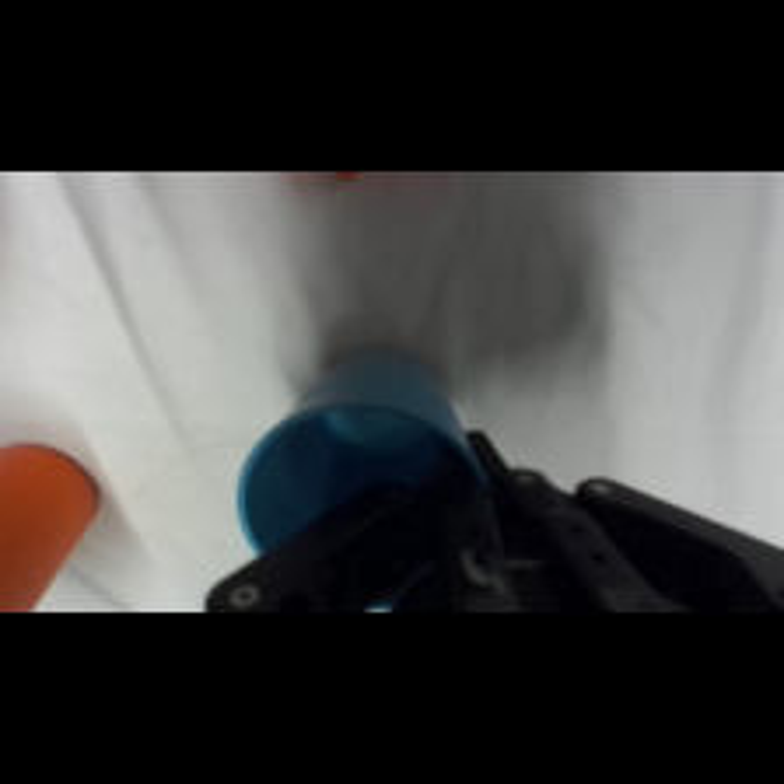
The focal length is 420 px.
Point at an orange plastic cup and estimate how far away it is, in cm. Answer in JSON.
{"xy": [40, 523], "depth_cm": 18.4}
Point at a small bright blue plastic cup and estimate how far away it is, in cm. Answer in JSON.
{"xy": [351, 460], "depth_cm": 19.5}
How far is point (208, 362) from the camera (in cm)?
19.6
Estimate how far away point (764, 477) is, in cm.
22.0
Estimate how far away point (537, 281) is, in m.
0.18
